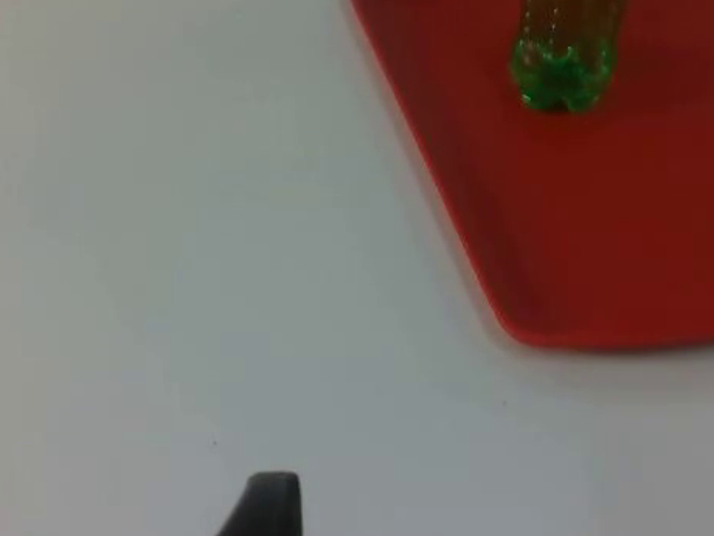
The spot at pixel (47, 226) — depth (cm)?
Around 53.6 centimetres
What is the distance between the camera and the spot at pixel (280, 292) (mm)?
Around 502 millimetres
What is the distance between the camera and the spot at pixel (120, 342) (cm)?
Around 48.2 centimetres
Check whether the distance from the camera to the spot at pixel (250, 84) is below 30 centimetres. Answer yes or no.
No
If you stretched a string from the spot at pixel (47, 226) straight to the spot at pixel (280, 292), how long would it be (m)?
Around 0.144 metres
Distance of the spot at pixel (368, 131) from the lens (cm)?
Around 58.6 centimetres
